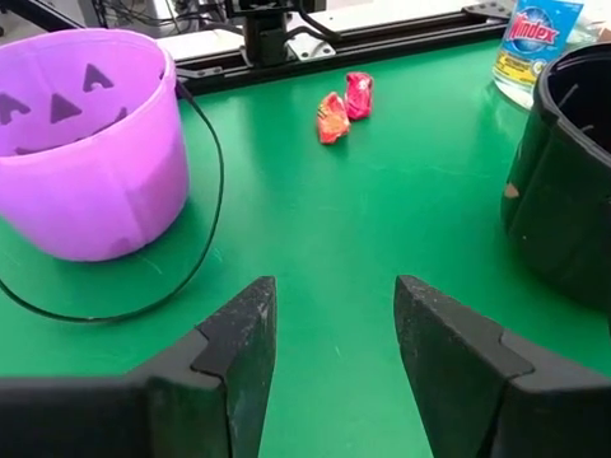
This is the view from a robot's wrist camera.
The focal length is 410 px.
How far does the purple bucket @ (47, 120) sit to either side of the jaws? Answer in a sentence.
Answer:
Centering the tool tip on the purple bucket @ (47, 120) calls for a sideways translation of 9.5 in to the left.
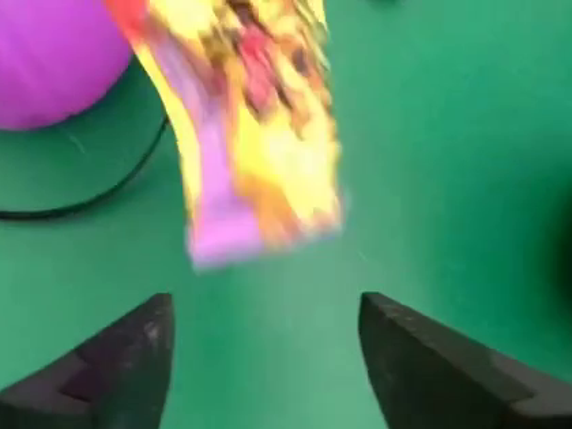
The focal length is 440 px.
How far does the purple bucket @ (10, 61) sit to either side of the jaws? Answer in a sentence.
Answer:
Centering the tool tip on the purple bucket @ (10, 61) calls for a sideways translation of 4.0 in to the left.
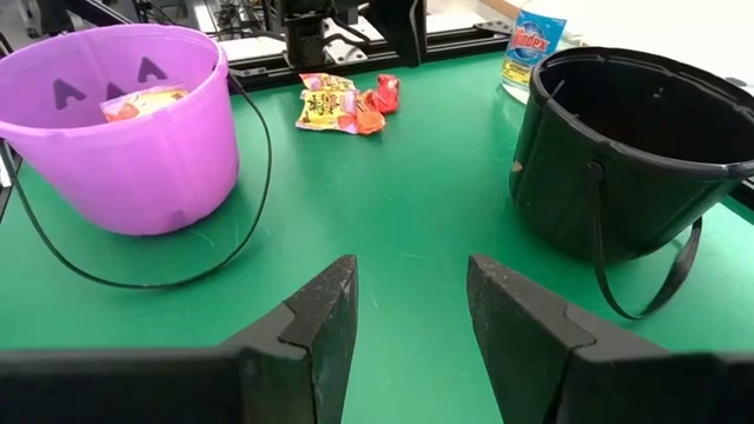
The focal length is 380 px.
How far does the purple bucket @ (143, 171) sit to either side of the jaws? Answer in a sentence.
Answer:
Centering the tool tip on the purple bucket @ (143, 171) calls for a sideways translation of 7.1 in to the left.
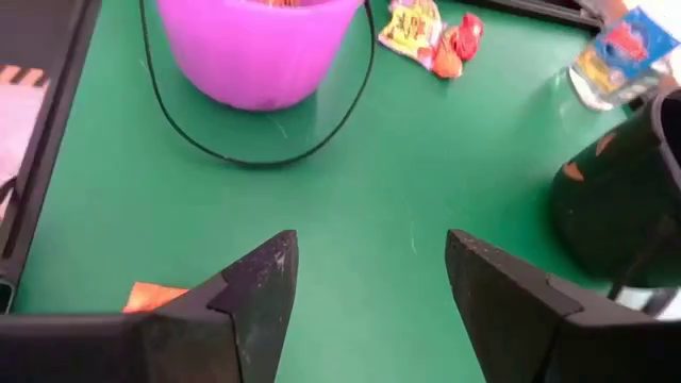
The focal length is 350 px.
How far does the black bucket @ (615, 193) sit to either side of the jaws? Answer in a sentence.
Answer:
Centering the tool tip on the black bucket @ (615, 193) calls for a sideways translation of 9.0 in to the right.
